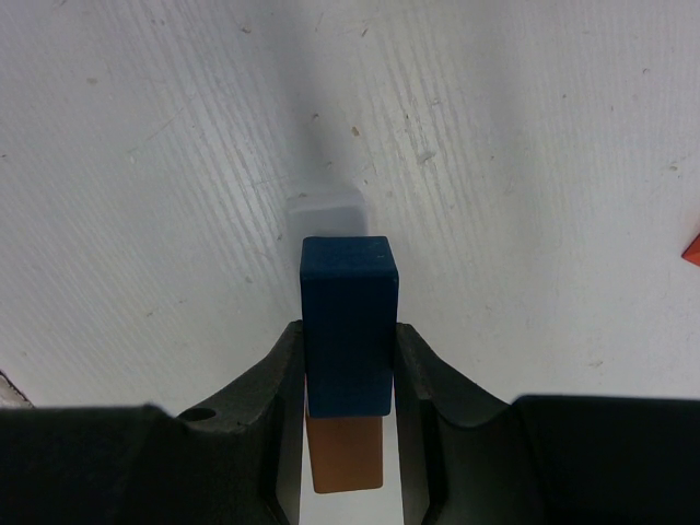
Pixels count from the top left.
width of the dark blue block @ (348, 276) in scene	1 inch
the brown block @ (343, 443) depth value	6 inches
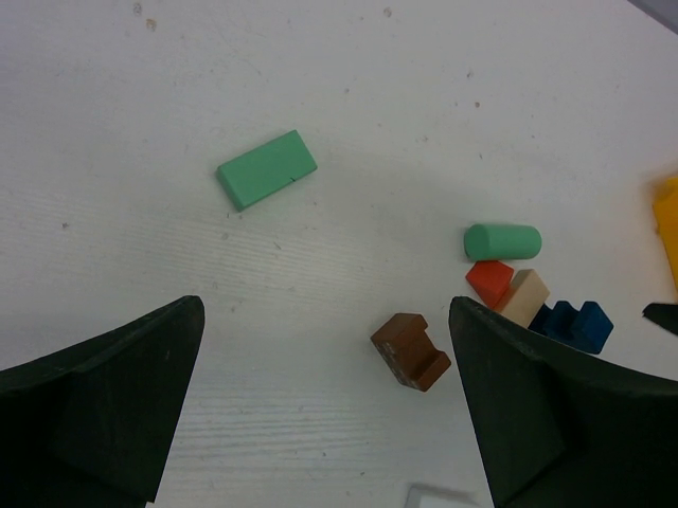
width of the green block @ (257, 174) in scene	1 inch
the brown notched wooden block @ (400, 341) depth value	11 inches
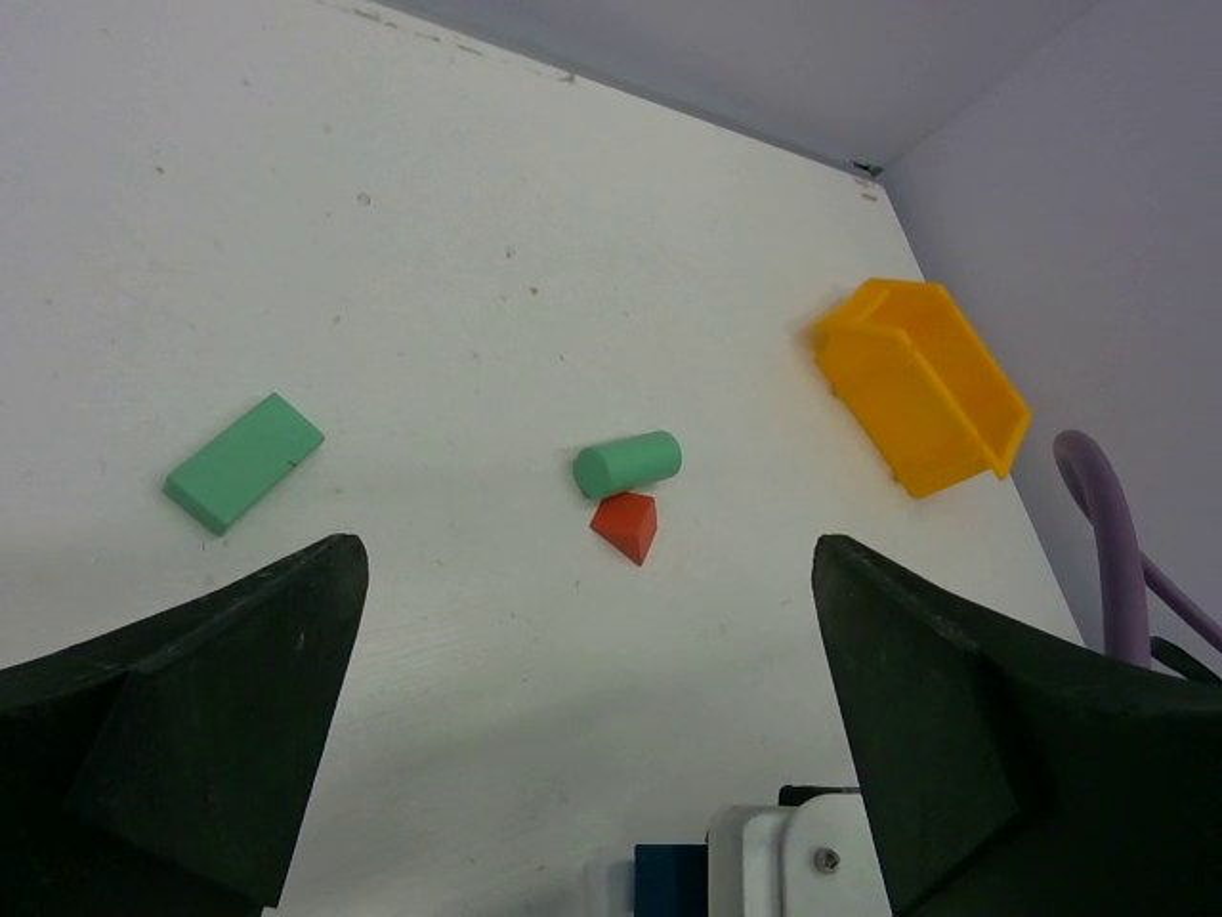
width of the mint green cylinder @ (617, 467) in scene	1 inch
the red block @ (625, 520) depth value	16 inches
